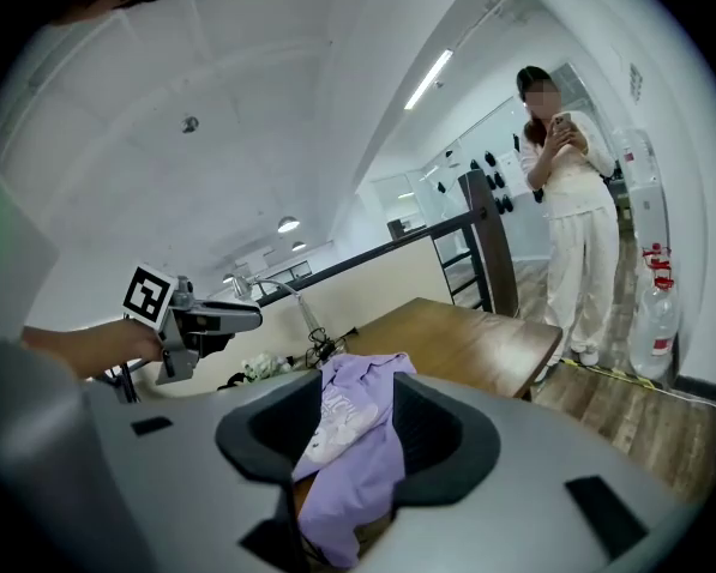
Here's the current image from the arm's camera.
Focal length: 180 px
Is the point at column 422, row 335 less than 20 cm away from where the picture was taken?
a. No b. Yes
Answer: a
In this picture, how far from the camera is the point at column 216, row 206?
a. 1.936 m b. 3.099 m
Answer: b
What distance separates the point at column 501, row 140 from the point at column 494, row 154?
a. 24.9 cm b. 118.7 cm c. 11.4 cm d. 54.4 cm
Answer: a
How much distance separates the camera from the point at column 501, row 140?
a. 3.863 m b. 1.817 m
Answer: b
